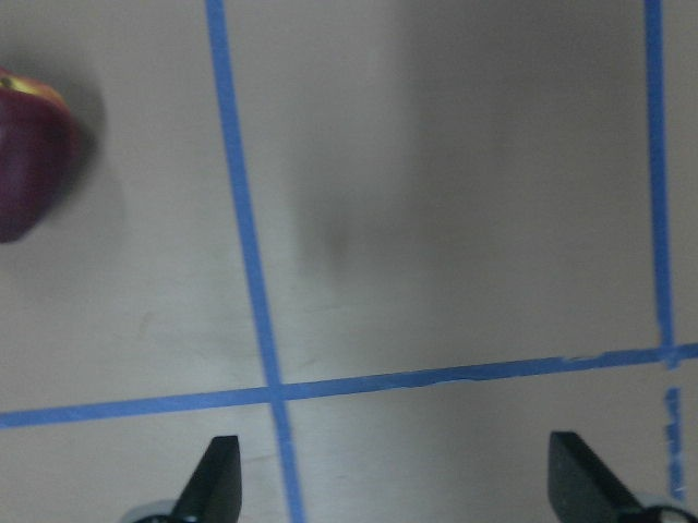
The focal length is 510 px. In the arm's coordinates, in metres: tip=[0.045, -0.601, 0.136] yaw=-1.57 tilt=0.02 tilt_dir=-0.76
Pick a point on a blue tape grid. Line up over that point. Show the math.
Blue tape grid: pixel (277, 392)
Going straight down, the gripper lands at: (371, 337)
Offset right in the image ≈ -0.057 m
Offset up in the image ≈ -0.034 m
Image right, in the arm's axes = (cos(yaw), sin(yaw)) = (cos(-1.57), sin(-1.57)) = (0.001, -1.000)
Image up, in the arm's axes = (-sin(yaw), cos(yaw)) = (1.000, 0.001)
Move = offset right × image right + offset up × image up = -0.057 × (0.001, -1.000) + (-0.034) × (1.000, 0.001) = (-0.034, 0.057) m
New position = tip + move = (0.045, -0.601) + (-0.034, 0.057) = (0.011, -0.544) m
Length of the move = √((-0.034)² + 0.057²) = 0.066 m
Lined up to begin with (within 0.02 m)? 0.066 ≥ 0.02, so no
